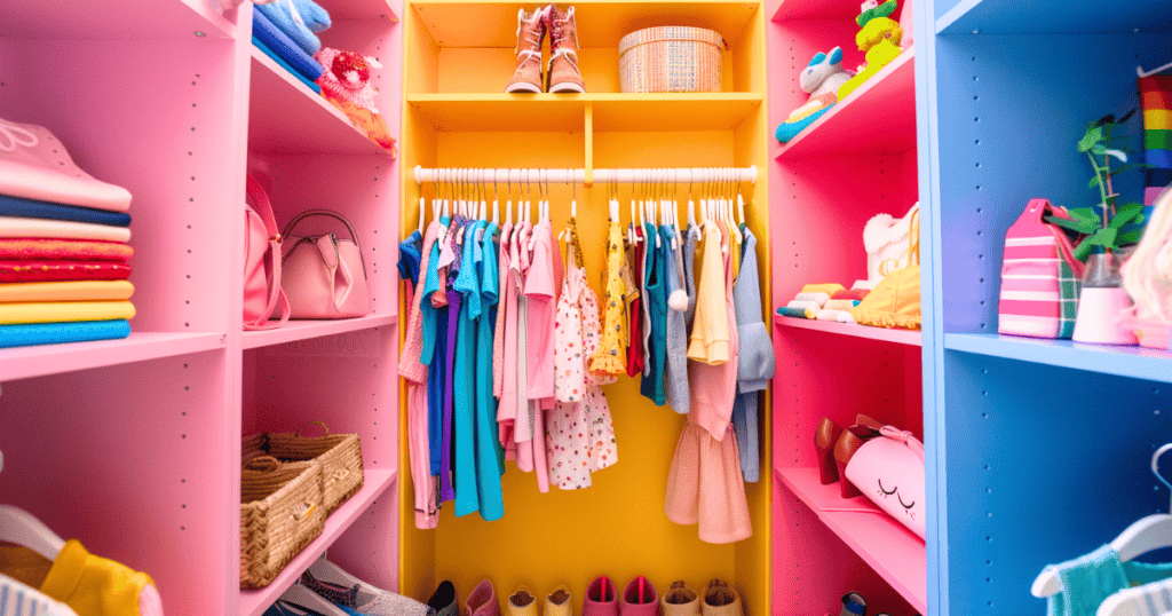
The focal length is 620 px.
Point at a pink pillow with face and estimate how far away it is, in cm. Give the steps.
Location: (892, 475)
Opposite edges: (876, 437), (920, 537)
Span in pixels = √((920 − 876)² + (537 − 437)²) = 109 px
Physical span ≈ 22.8 cm
Depth = focal length × physical span ÷ span in pixels = 620 × 22.8 ÷ 109 = 129.7 cm
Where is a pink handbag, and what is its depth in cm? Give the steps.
Location: (261, 262)
Opposite edges: (253, 178), (264, 329)
Span in pixels = √((264 − 253)² + (329 − 178)²) = 151 px
Physical span ≈ 28.0 cm
Depth = focal length × physical span ÷ span in pixels = 620 × 28.0 ÷ 151 = 115.0 cm
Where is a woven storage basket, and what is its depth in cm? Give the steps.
Location: (277, 515)
Opposite edges: (255, 586), (292, 463)
Span in pixels = √((292 − 255)² + (586 − 463)²) = 128 px
Physical span ≈ 23.5 cm
Depth = focal length × physical span ÷ span in pixels = 620 × 23.5 ÷ 128 = 113.8 cm
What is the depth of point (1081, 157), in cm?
92.6
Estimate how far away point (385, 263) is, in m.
1.603
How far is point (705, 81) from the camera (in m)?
1.681
